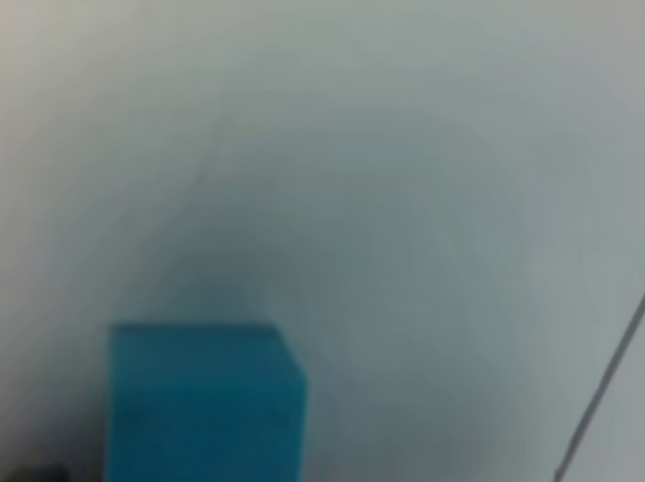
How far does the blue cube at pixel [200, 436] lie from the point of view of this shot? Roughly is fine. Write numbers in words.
seventeen centimetres
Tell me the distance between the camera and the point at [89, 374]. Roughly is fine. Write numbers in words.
twenty-one centimetres
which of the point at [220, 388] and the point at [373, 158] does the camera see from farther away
the point at [373, 158]
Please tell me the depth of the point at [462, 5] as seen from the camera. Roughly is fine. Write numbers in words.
twenty-two centimetres
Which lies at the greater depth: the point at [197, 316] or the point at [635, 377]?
the point at [635, 377]
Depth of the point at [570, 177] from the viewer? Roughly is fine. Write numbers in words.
twenty-four centimetres
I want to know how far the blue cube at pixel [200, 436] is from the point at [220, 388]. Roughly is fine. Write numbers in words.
one centimetre
